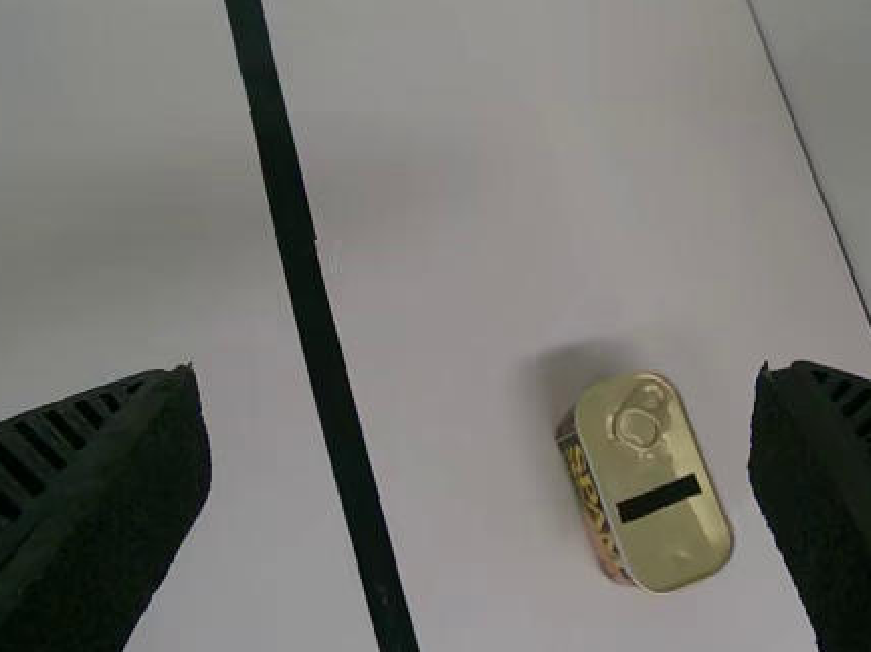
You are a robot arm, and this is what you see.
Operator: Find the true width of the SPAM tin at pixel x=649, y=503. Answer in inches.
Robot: 2.4 inches
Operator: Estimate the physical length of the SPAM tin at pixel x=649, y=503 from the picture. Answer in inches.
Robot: 3.9 inches
